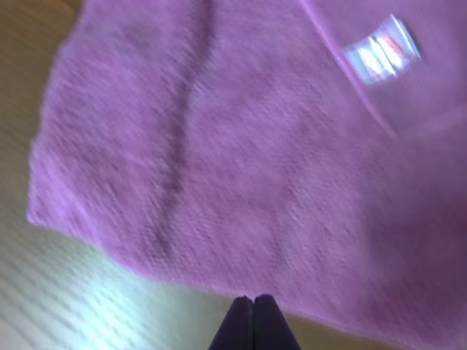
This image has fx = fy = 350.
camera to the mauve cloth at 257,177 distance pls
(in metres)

The camera is 0.196 metres from the mauve cloth at 257,177.

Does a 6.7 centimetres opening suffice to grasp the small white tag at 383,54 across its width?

yes

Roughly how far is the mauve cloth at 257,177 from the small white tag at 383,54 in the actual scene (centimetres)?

Straight line: 9.7 centimetres.

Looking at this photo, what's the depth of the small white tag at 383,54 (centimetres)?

Roughly 19.3 centimetres.

